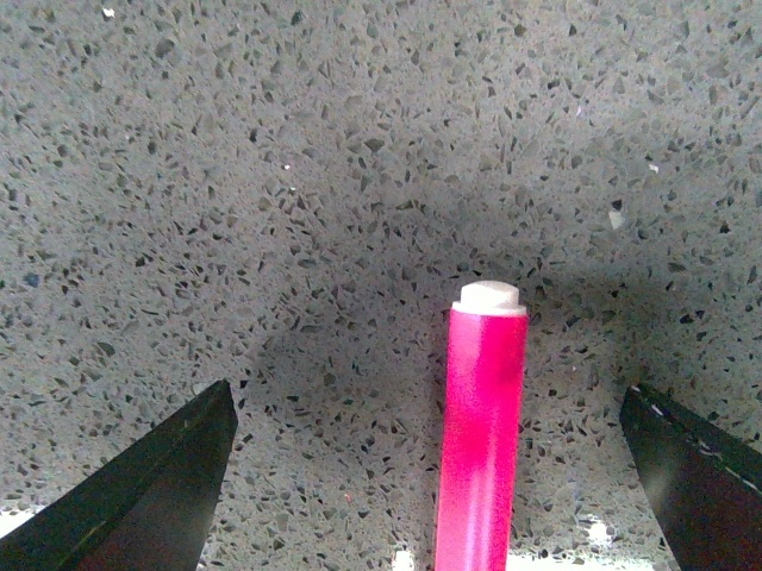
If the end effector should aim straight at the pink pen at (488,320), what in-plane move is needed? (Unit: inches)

0.5 right, 0.8 up

